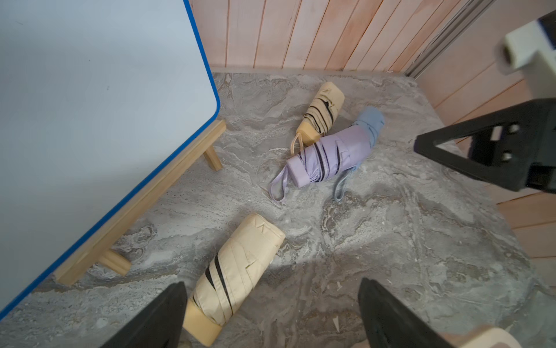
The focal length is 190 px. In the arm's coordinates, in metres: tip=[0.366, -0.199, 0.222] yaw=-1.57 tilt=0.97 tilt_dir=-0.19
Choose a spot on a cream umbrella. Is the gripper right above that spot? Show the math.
Cream umbrella: pixel (237, 271)
Going straight down, the gripper lands at: (236, 286)
Error right in the image ≈ 0.001 m
Error up in the image ≈ 0.015 m
Image right, in the arm's axes = (cos(yaw), sin(yaw)) = (cos(-1.57), sin(-1.57)) = (0.001, -1.000)
Image up, in the arm's axes = (-sin(yaw), cos(yaw)) = (1.000, 0.001)
Move = error right × image right + error up × image up = 0.001 × (0.001, -1.000) + 0.015 × (1.000, 0.001) = (0.015, -0.001) m
Goal = tip + move = (0.366, -0.199) + (0.015, -0.001) = (0.381, -0.200) m
Length of the move = √(0.015² + (-0.001)²) = 0.015 m
Lined up (within 0.02 m)? 0.015 < 0.02, so yes
